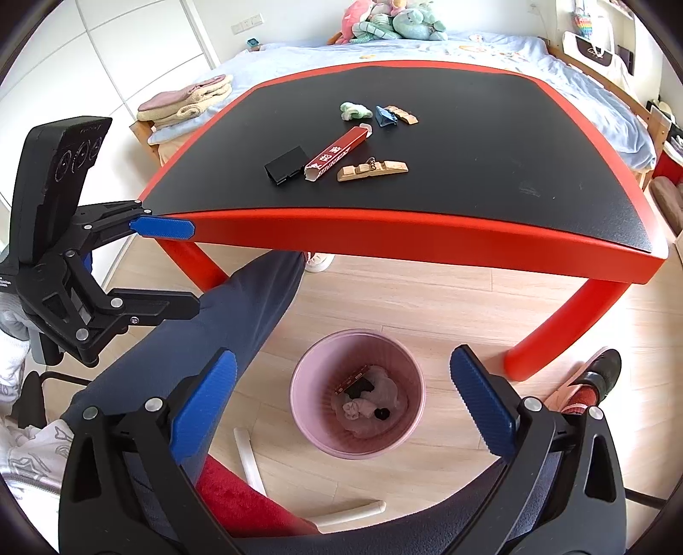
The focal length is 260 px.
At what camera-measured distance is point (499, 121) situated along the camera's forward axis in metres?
0.229

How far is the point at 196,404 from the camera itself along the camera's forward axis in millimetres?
71

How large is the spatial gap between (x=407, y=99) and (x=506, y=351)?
57.0 centimetres

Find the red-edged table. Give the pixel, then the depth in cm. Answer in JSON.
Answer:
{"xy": [384, 231], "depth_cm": 19.0}

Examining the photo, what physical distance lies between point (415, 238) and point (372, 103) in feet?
0.771

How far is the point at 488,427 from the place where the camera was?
70 millimetres

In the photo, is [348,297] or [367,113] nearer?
[367,113]

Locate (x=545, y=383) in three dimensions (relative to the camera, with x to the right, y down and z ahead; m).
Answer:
(0.491, 0.254, 0.448)

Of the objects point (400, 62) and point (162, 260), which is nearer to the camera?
point (400, 62)

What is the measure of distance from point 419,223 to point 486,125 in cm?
18.1

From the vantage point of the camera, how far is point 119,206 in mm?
162

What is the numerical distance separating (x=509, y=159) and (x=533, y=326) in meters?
0.533

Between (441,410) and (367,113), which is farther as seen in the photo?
(441,410)

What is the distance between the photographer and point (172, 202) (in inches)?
10.97

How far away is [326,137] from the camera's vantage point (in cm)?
26.5

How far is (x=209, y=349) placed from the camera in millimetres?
298

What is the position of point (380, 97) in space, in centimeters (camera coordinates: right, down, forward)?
(5.7, -25.7, 30.9)

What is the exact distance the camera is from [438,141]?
22.2cm
